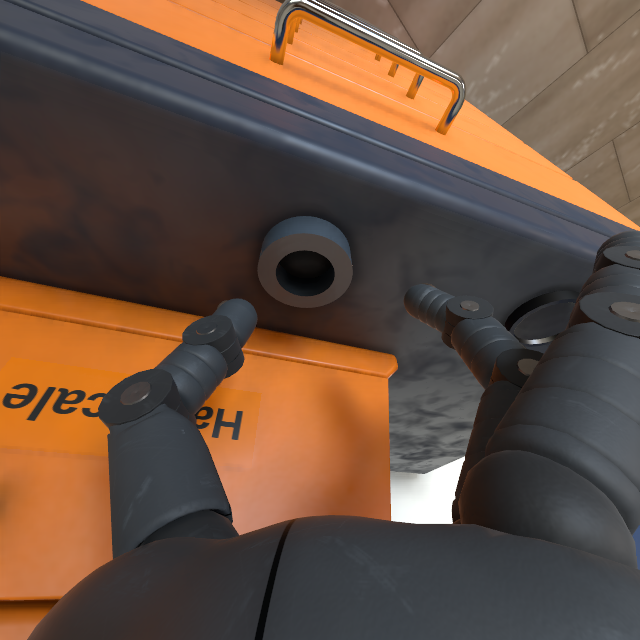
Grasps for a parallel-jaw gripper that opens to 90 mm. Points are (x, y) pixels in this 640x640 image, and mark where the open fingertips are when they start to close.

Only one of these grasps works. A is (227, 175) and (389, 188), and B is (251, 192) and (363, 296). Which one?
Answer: B

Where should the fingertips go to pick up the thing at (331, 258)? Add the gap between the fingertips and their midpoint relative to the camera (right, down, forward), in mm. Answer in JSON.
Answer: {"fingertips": [[240, 257], [370, 263]], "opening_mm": 69, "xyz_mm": [-7, -32, 154]}

